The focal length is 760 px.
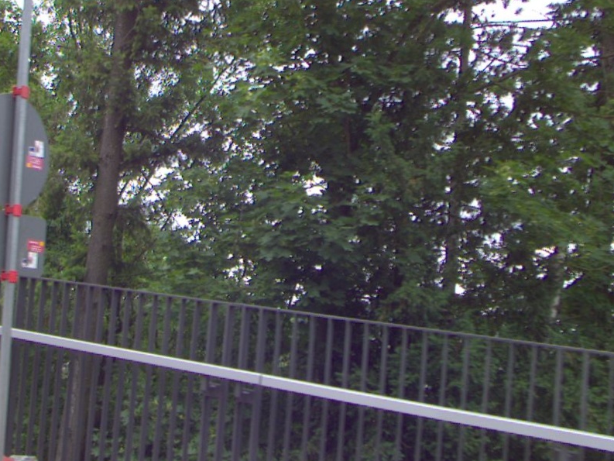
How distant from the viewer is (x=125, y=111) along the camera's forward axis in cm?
937

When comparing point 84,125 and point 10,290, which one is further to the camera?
point 84,125

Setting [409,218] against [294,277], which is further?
[294,277]

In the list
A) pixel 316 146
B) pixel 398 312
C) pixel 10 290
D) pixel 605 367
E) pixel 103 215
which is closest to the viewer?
pixel 10 290

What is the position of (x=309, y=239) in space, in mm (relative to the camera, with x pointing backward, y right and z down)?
(-6845, -1, 77)

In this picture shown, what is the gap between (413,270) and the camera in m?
6.59

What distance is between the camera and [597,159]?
9671 mm

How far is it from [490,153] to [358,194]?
4.04 feet

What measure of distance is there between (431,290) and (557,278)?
1.35 m

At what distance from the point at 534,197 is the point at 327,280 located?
80.3 inches

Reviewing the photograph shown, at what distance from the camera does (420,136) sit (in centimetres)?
693

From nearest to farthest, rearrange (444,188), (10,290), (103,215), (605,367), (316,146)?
(10,290) → (605,367) → (444,188) → (316,146) → (103,215)

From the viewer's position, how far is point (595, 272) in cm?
843

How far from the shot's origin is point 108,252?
949cm

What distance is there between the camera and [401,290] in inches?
302

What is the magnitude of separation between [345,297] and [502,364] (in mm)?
1521

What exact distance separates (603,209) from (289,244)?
4321 mm

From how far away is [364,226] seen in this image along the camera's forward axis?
6.56m

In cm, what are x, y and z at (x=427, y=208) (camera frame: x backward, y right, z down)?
(-785, 115, -20)

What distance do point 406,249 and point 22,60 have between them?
13.7 ft

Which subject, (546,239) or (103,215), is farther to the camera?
(103,215)

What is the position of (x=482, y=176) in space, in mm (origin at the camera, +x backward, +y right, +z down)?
(-7695, 1639, -482)

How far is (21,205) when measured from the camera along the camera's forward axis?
4022 millimetres
